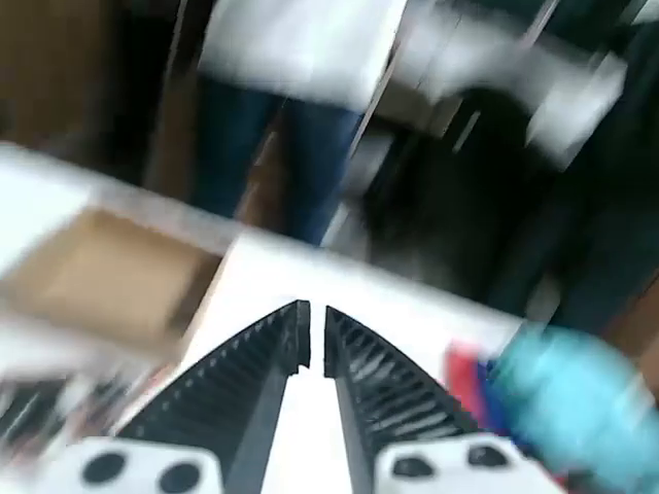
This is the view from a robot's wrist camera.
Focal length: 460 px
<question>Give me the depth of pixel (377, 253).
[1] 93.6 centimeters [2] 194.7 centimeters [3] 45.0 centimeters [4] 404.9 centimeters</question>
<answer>2</answer>
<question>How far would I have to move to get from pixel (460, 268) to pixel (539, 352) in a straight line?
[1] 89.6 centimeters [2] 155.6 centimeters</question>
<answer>2</answer>
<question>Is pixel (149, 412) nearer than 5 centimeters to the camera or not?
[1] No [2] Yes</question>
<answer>1</answer>
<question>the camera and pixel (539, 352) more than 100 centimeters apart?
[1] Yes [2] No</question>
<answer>2</answer>
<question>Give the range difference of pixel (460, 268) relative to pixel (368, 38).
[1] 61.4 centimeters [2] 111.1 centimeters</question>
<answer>2</answer>
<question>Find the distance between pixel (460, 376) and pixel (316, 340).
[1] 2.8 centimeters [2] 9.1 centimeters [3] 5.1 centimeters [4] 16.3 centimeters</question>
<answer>4</answer>
